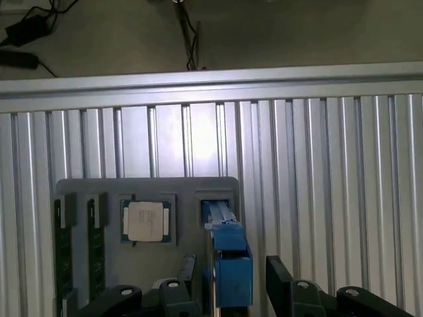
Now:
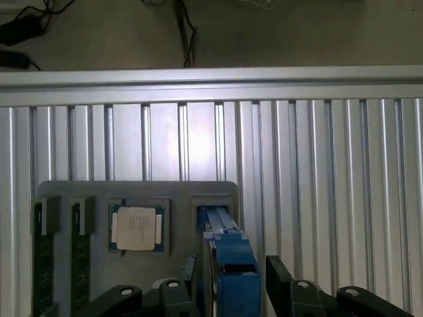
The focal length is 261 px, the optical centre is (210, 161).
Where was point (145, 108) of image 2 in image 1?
[151, 110]
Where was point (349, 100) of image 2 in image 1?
[343, 98]
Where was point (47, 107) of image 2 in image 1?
[61, 111]
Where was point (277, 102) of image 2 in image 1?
[275, 101]
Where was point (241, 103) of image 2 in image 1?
[241, 103]
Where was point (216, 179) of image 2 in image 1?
[218, 175]
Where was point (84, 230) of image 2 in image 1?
[99, 223]
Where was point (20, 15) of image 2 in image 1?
[27, 15]
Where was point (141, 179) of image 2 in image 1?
[149, 176]
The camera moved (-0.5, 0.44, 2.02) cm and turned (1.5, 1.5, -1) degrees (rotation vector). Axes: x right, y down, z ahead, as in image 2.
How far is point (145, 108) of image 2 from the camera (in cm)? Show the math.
Match in image 1: (151, 110)
Lens distortion: small
Without the rotation = (151, 110) rotated by (-1.5, -1.5, 1) degrees = (145, 116)
Shift in y = 116 - 108 = 8 px, too small to triangulate
Depth by eye: about 27.9 cm
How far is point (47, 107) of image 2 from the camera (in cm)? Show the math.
Match in image 1: (61, 111)
Lens distortion: small
Without the rotation = (61, 111) rotated by (-1.5, -1.5, 1) degrees = (53, 115)
Shift in y = 115 - 107 = 8 px, too small to triangulate
Depth by eye: about 27.3 cm
